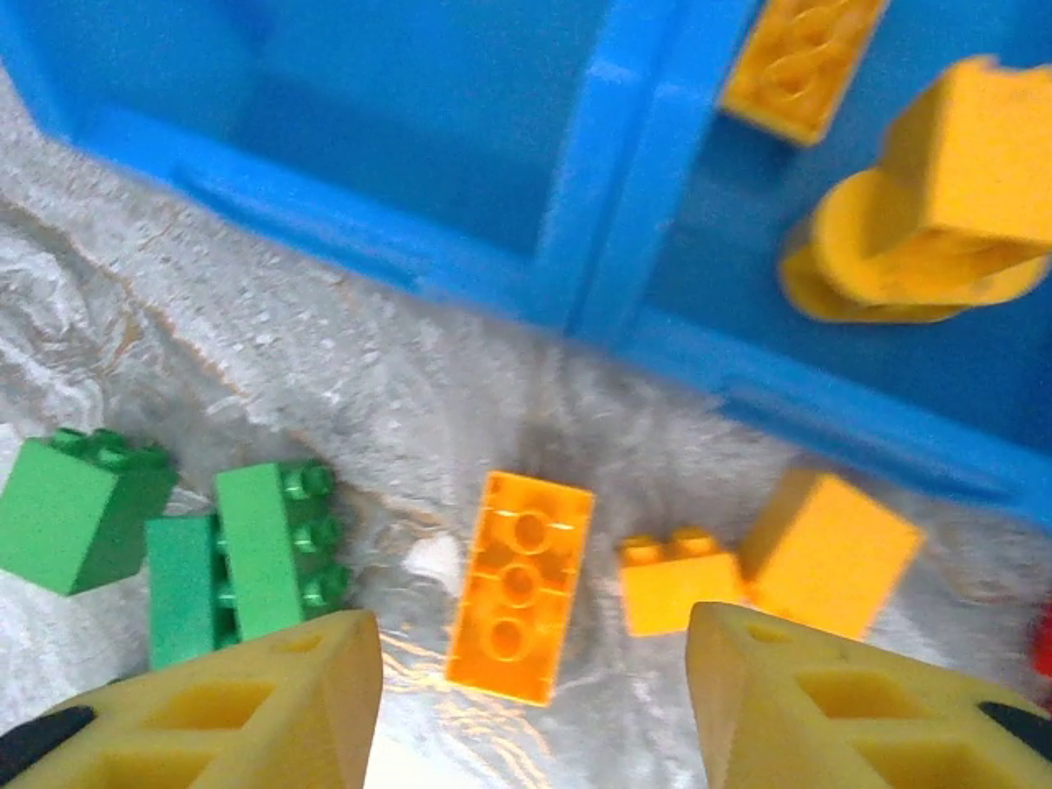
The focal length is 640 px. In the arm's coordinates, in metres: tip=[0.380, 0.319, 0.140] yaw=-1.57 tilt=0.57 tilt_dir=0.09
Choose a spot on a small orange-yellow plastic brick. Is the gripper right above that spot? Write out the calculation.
Small orange-yellow plastic brick: at (824, 554)
Where the gripper would land: (552, 555)
Offset right in the picture ≈ 0.075 m
Offset up in the picture ≈ 0.001 m
Picture right, in the arm's axes = (cos(yaw), sin(yaw)) = (cos(-1.57), sin(-1.57)) = (0.001, -1.000)
Picture up, in the arm's axes = (-sin(yaw), cos(yaw)) = (1.000, 0.001)
Move = offset right · picture right + offset up · picture up = 0.075 · (0.001, -1.000) + 0.001 · (1.000, 0.001) = (0.001, -0.075) m
New position = tip + move = (0.380, 0.319) + (0.001, -0.075) = (0.381, 0.244) m
Length of the move = √(0.001² + (-0.075)²) = 0.075 m
Lined up (within 0.02 m)? 0.075 ≥ 0.02, so no
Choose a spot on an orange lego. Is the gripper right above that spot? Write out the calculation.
Orange lego: at (531, 530)
Where the gripper would land: (552, 555)
Offset right in the picture ≈ -0.006 m
Offset up in the picture ≈ 0.008 m
Picture right, in the arm's axes = (cos(yaw), sin(yaw)) = (cos(-1.57), sin(-1.57)) = (0.001, -1.000)
Picture up, in the arm's axes = (-sin(yaw), cos(yaw)) = (1.000, 0.001)
Move = offset right · picture right + offset up · picture up = -0.006 · (0.001, -1.000) + 0.008 · (1.000, 0.001) = (0.008, 0.006) m
New position = tip + move = (0.380, 0.319) + (0.008, 0.006) = (0.388, 0.325) m
Length of the move = √(0.008² + 0.006²) = 0.010 m
Lined up (within 0.02 m)? 0.010 < 0.02, so yes
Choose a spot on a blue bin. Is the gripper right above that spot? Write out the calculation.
Blue bin: at (523, 160)
Where the gripper would land: (552, 555)
Offset right in the picture ≈ -0.007 m
Offset up in the picture ≈ 0.129 m
Picture right, in the arm's axes = (cos(yaw), sin(yaw)) = (cos(-1.57), sin(-1.57)) = (0.001, -1.000)
Picture up, in the arm's axes = (-sin(yaw), cos(yaw)) = (1.000, 0.001)
Move = offset right · picture right + offset up · picture up = -0.007 · (0.001, -1.000) + 0.129 · (1.000, 0.001) = (0.129, 0.007) m
New position = tip + move = (0.380, 0.319) + (0.129, 0.007) = (0.509, 0.326) m
Length of the move = √(0.129² + 0.007²) = 0.129 m
Lined up (within 0.02 m)? 0.129 ≥ 0.02, so no
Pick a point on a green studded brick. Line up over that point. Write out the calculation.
Green studded brick: at (83, 493)
Where the gripper would land: (552, 555)
Offset right in the picture ≈ -0.137 m
Offset up in the picture ≈ 0.020 m
Picture right, in the arm's axes = (cos(yaw), sin(yaw)) = (cos(-1.57), sin(-1.57)) = (0.001, -1.000)
Picture up, in the arm's axes = (-sin(yaw), cos(yaw)) = (1.000, 0.001)
Move = offset right · picture right + offset up · picture up = -0.137 · (0.001, -1.000) + 0.020 · (1.000, 0.001) = (0.020, 0.137) m
New position = tip + move = (0.380, 0.319) + (0.020, 0.137) = (0.400, 0.456) m
Length of the move = √(0.020² + 0.137²) = 0.138 m
Already lined up (within 0.02 m)? 0.138 ≥ 0.02, so no
